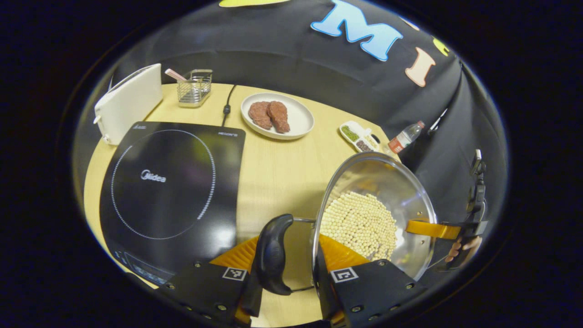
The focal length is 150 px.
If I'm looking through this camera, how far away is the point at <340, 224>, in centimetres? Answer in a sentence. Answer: It's 19.5 cm away.
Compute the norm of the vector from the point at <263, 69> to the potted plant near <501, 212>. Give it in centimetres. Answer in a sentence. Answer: This image doesn't seem to have a potted plant in it.
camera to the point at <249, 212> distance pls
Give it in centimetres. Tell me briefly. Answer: Estimated at 18.5 cm.
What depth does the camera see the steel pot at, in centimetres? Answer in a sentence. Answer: That's 22.4 cm.
